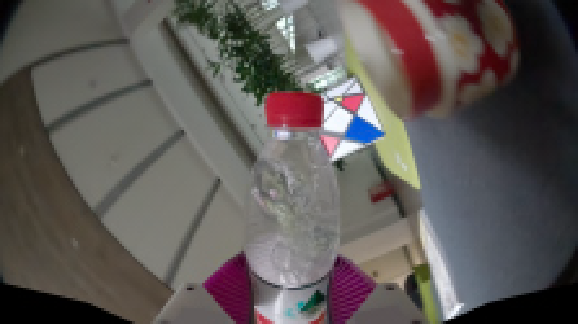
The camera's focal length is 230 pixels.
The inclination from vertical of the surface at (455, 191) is 90°.
